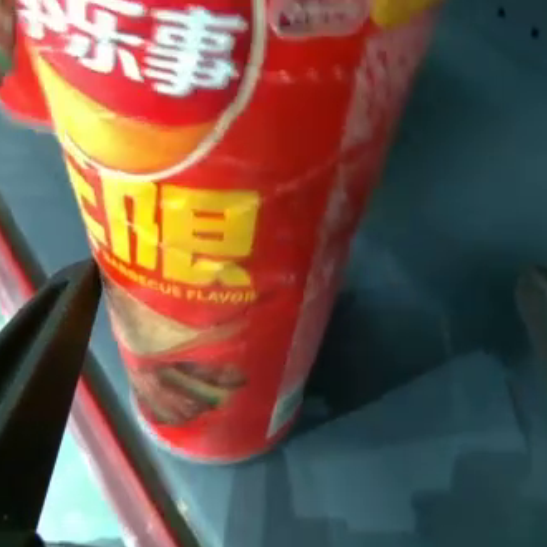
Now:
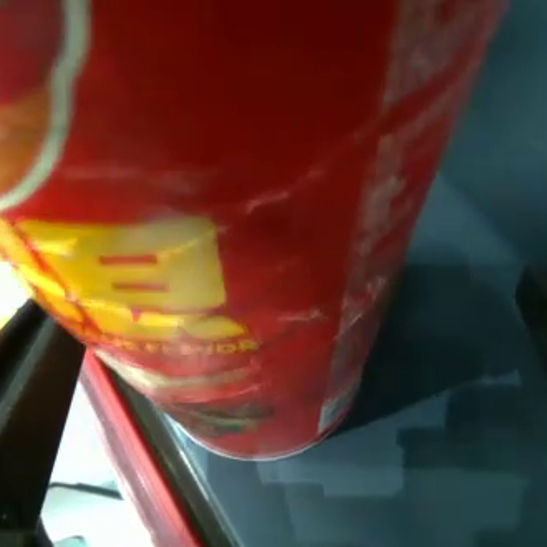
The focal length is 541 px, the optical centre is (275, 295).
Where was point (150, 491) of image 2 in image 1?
[130, 501]
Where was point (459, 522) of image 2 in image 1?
[389, 519]
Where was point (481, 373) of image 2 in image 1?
[406, 396]
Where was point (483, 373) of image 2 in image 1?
[407, 396]
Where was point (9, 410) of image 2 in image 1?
on the gripper
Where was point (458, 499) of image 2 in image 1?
[387, 500]
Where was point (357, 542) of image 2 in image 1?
[304, 539]
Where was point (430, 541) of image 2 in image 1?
[364, 535]
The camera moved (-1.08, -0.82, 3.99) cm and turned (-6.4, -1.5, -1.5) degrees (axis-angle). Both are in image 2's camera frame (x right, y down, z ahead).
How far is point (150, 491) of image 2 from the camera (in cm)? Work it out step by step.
Same point in image 1: (130, 501)
Lens distortion: small
Corrected for the turn = (130, 501) rotated by (6.4, 1.5, 1.5) degrees = (145, 430)
Disparity in y = 430 - 491 = -61 px
Pixels from centre = 430 - 295 = 135 px
Depth = (focal length * move down - pixels from centre * move ahead) / disparity = (541 * (-0.82) - 135 * 3.99) / (-61) = (-443.62 - 538.65) / (-61) = -982.27 / (-61) = 16.1 cm
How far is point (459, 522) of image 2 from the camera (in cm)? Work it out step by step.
Same point in image 1: (389, 519)
Lens distortion: small
Corrected for the turn = (389, 519) rotated by (6.4, 1.5, 1.5) degrees = (394, 455)
Disparity in y = 455 - 522 = -67 px
Pixels from centre = 455 - 295 = 160 px
Depth = (focal length * move down - pixels from centre * move ahead) / disparity = (541 * (-0.82) - 160 * 3.99) / (-67) = (-443.62 - 638.4) / (-67) = -1082.02 / (-67) = 16.1 cm
